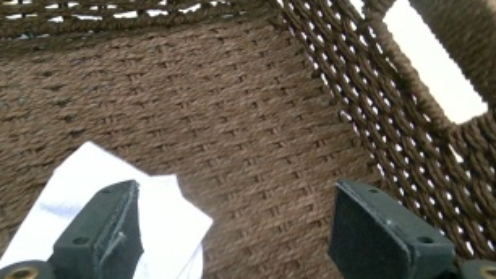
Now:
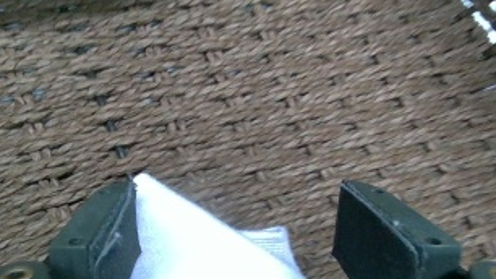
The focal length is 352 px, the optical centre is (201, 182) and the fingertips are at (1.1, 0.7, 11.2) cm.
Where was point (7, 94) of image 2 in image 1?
[1, 100]
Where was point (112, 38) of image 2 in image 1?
[69, 66]
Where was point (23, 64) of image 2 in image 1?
[11, 82]
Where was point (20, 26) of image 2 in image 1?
[8, 59]
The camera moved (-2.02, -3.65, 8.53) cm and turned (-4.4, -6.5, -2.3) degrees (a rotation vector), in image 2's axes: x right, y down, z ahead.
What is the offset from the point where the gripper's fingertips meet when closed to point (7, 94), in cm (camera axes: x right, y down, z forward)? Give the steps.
Match in image 1: (1, 100)
Lens distortion: small
Without the rotation = (1, 100) rotated by (4.4, 6.5, 2.3) degrees = (51, 69)
Disparity in x = 51 - 7 = 44 px
Pixels from centre = 51 - 201 = -150 px
Depth = (focal length * move right - pixels from centre * move ahead) / disparity = (352 * (-2.02) - (-150) * 8.53) / 44 = (-711.04 - (-1279.5)) / 44 = 568.46 / 44 = 12.9 cm
Right of the camera = (x - centre x) * depth / focal length = (7 - 201) * 12.9 / 352 = -7.1 cm
Down from the camera = (y - centre y) * depth / focal length = (94 - 182) * 12.9 / 352 = -3.2 cm
From the fingertips = (right, down, depth) - fingertips = (-7.1, -3.2, 12.9) - (1.1, 0.7, 11.2) = (-8.2, -3.9, 1.7) cm
If I closed now, would that point be between the fingertips? no
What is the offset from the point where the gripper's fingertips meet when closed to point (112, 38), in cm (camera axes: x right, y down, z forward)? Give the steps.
Match in image 1: (69, 66)
Lens distortion: small
Without the rotation = (69, 66) rotated by (4.4, 6.5, 2.3) degrees = (115, 35)
Disparity in x = 115 - 112 = 3 px, too small to triangulate
Estimated depth ~ 14.4 cm
Right of the camera = (x - centre x) * depth / focal length = (112 - 201) * 14.4 / 352 = -3.6 cm
Down from the camera = (y - centre y) * depth / focal length = (38 - 182) * 14.4 / 352 = -5.9 cm
From the fingertips = (right, down, depth) - fingertips = (-3.6, -5.9, 14.4) - (1.1, 0.7, 11.2) = (-4.7, -6.6, 3.2) cm
If I closed now, would that point be between the fingertips? no
